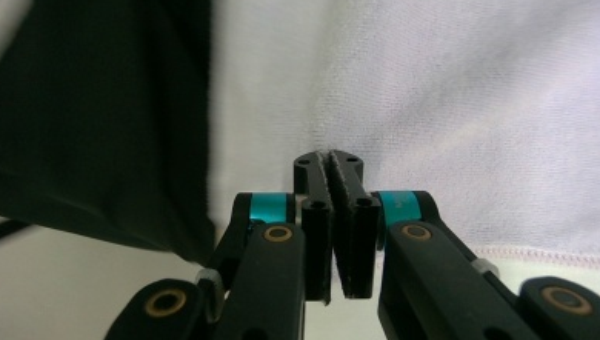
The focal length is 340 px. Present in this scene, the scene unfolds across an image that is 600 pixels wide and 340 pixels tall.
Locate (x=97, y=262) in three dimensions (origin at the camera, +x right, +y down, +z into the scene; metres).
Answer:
(-0.486, 0.222, 0.786)

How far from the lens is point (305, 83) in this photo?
143mm

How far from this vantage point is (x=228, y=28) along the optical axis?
0.470 ft

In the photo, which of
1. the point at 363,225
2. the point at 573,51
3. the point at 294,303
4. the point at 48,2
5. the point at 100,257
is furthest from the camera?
the point at 100,257

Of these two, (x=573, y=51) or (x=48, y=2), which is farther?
(x=48, y=2)

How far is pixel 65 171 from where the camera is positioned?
252mm

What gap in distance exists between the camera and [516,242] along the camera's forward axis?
146 millimetres

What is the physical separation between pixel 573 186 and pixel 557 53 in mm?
56

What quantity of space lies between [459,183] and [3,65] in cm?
32.2

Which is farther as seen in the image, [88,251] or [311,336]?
[88,251]

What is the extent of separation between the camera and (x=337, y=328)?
15.3 centimetres

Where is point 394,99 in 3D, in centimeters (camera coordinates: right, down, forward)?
(4.0, -3.0, 14.2)

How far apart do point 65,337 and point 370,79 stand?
102.0 cm

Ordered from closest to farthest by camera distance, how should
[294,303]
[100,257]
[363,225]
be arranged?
[294,303] → [363,225] → [100,257]

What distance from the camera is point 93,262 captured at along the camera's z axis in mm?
788

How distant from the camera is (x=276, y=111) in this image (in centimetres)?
14.5

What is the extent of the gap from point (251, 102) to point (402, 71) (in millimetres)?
65

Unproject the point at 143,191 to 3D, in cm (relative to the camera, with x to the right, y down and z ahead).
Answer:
(-11.5, 1.6, 24.3)

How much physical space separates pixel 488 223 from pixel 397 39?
88 mm

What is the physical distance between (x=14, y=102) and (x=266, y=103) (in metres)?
0.229

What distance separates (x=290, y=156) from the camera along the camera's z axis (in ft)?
0.482

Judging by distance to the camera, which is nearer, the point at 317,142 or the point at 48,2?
the point at 317,142

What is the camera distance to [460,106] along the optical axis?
5.56 inches
